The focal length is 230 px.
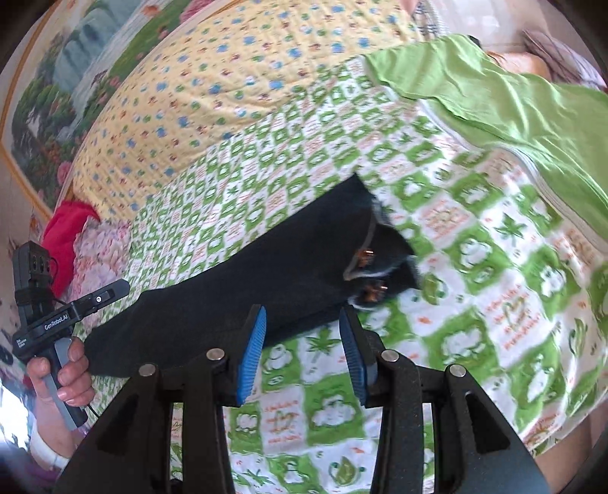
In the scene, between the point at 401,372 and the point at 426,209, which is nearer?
the point at 401,372

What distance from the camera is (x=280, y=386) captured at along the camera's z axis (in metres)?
0.153

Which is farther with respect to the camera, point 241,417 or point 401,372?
point 241,417

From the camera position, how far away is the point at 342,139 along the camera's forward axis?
14.03 inches

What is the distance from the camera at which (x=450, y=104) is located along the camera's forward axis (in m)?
0.245

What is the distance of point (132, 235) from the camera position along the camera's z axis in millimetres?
671

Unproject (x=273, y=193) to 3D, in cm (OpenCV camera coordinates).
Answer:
(-4.7, -9.5, 38.1)

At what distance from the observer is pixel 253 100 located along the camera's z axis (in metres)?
0.533

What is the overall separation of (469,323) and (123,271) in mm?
836

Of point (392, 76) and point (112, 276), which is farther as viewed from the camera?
point (112, 276)

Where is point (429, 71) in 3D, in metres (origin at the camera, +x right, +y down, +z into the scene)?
(0.284, -0.398, 0.345)

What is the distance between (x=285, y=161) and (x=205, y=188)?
24.6 centimetres

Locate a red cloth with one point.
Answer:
[72,228]

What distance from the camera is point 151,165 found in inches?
23.93

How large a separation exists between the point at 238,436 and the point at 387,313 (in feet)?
0.513

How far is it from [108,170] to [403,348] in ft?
3.060

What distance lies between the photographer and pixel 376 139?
0.965 ft

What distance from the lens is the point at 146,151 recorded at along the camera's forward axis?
570 millimetres
